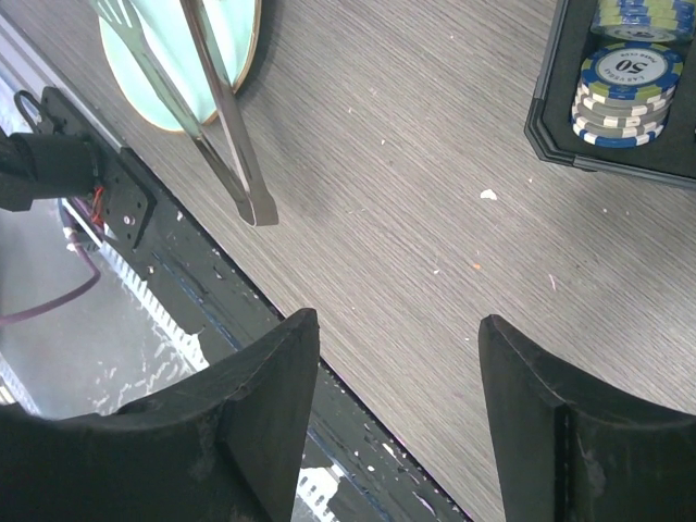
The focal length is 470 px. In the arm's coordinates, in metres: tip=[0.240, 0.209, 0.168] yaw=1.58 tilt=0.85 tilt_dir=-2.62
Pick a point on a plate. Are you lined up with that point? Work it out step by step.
Plate: pixel (237, 33)
Going straight down, the gripper lands at: (526, 260)
Offset right in the image: about -0.216 m
Offset up in the image: about 0.158 m
Image right, in the arm's axes = (cos(yaw), sin(yaw)) = (cos(1.58), sin(1.58)) = (-0.009, 1.000)
Image up, in the arm's axes = (-sin(yaw), cos(yaw)) = (-1.000, -0.009)
Move = offset right * image right + offset up * image up = -0.216 * (-0.009, 1.000) + 0.158 * (-1.000, -0.009) = (-0.156, -0.217) m
New position = tip + move = (0.240, 0.209) + (-0.156, -0.217) = (0.084, -0.008) m
Length of the move = sqrt((-0.156)^2 + (-0.217)^2) = 0.267 m
Lined up (within 0.02 m)? 0.267 >= 0.02, so no
